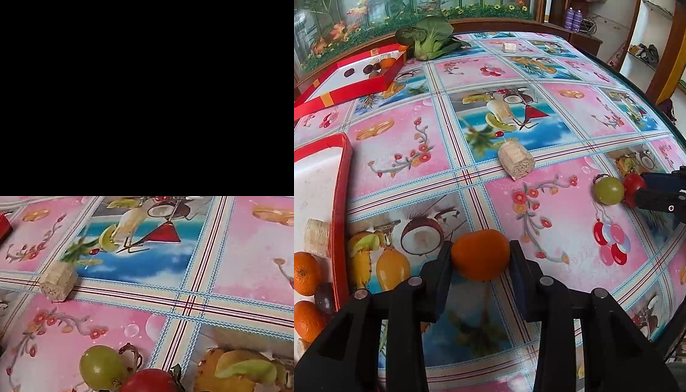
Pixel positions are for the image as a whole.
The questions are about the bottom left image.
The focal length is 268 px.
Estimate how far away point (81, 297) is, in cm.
20.0
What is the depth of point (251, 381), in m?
0.14
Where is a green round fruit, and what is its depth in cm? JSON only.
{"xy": [102, 367], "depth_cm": 13.8}
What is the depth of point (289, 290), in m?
0.16
